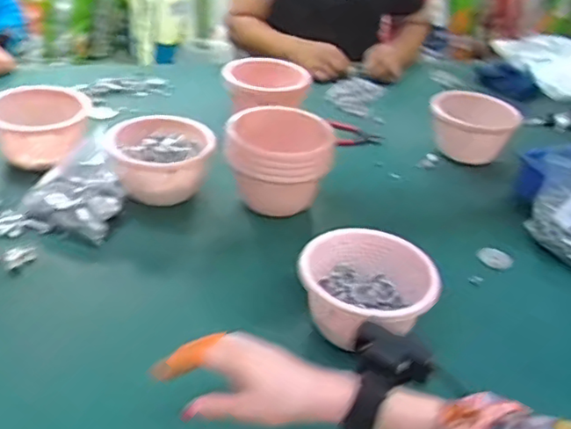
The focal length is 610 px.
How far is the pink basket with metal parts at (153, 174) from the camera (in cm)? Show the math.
Endpoints: (103, 145), (216, 145)
True size ≈ 17.2 cm
Size in the image = 216 − 103 = 113 px
Depth = focal length × true size ÷ size in the image = 610 × 17.2 ÷ 113 = 92.8 cm
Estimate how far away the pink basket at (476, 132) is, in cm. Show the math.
Endpoints: (432, 119), (523, 119)
True size ≈ 17.2 cm
Size in the image = 523 − 432 = 91 px
Depth = focal length × true size ÷ size in the image = 610 × 17.2 ÷ 91 = 115.3 cm
